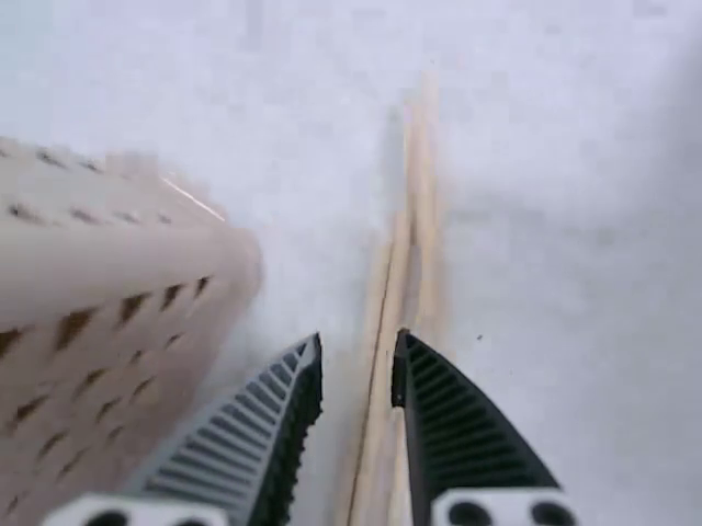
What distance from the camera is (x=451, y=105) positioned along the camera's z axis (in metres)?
0.158

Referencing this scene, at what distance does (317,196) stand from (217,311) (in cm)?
5.0

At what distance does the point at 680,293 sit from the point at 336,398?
0.364 ft

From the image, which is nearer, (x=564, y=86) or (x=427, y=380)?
(x=427, y=380)

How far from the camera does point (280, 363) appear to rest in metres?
0.116

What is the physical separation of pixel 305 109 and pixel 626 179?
0.338ft

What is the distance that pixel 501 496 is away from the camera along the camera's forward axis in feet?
0.242

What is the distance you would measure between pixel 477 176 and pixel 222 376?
0.112 metres

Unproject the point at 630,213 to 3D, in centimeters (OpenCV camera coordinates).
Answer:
(8.3, -1.6, 14.8)

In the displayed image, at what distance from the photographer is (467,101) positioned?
0.516ft

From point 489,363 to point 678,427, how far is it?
57 millimetres

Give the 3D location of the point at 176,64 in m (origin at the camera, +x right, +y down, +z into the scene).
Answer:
(-0.062, -0.071, 0.176)

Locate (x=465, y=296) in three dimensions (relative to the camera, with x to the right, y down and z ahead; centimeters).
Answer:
(3.6, 1.0, 15.9)

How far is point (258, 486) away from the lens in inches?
3.25

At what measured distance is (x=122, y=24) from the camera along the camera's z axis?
0.179m

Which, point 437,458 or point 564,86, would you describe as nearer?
point 437,458

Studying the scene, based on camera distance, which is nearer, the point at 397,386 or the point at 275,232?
the point at 397,386

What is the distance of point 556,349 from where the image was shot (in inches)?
6.03

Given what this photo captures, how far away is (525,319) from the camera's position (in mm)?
155

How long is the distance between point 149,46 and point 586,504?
0.212 metres

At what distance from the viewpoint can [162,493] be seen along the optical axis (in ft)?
0.262
